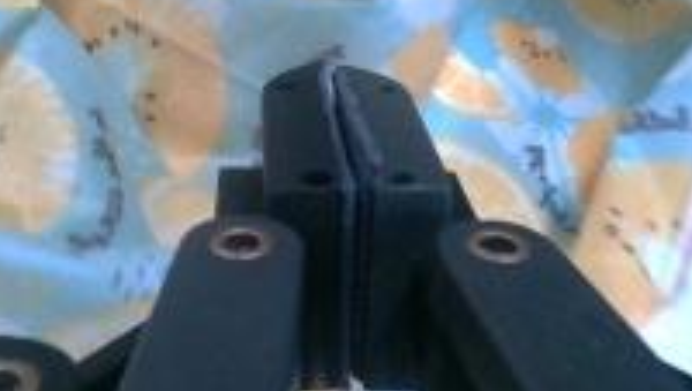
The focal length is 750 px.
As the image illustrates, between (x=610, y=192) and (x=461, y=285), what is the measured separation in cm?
10.3

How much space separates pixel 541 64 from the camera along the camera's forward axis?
21.7cm

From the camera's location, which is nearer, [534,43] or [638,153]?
[638,153]

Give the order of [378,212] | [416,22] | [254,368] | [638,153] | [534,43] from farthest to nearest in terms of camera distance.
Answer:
[534,43] > [638,153] > [416,22] > [378,212] > [254,368]

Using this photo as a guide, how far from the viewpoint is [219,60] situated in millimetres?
130

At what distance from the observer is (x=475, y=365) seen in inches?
2.66

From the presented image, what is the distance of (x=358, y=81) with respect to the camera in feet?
0.36

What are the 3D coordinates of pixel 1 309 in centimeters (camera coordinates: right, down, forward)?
(-4.9, 1.6, 10.4)

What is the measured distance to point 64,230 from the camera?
4.12 inches

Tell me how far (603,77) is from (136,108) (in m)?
0.14

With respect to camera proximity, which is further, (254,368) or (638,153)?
(638,153)

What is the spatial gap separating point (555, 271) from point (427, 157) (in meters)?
0.02

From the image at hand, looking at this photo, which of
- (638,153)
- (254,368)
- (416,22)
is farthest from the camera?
(638,153)

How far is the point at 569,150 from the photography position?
203 millimetres

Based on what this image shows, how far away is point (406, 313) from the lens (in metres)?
0.09

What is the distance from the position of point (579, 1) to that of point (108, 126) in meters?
0.15

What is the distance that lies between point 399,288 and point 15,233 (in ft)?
0.18

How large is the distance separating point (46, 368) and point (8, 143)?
0.192 feet

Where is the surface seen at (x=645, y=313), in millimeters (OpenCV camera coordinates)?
(57, 22, 151)

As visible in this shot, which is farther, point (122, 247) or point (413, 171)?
point (122, 247)

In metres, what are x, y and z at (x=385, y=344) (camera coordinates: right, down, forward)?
(0.004, 0.017, 0.089)

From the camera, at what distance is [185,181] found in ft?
0.41

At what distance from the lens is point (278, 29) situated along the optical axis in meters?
0.13
